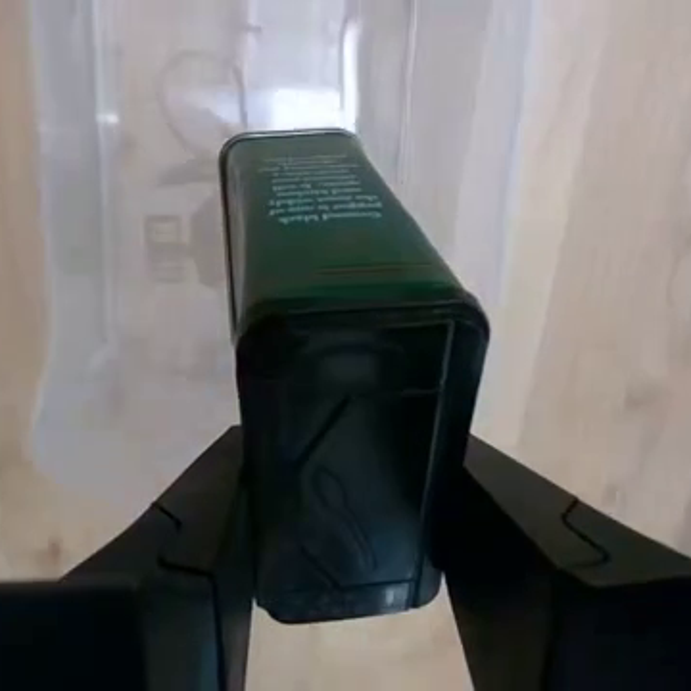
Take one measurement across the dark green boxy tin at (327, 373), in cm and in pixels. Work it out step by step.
Real size ≈ 3.0 cm
Opposite edges: (239, 381), (482, 360)
Size in the image = sqrt((482 - 239)^2 + (381 - 360)^2) = 244 px
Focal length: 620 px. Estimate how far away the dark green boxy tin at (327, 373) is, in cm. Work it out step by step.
Depth = focal length * real size / size in the image = 620 * 3.0 / 244 = 7.6 cm
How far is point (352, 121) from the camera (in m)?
0.243
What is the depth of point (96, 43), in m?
0.228
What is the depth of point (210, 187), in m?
0.246
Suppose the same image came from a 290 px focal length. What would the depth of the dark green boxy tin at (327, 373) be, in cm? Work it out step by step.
Depth = focal length * real size / size in the image = 290 * 3.0 / 244 = 3.6 cm
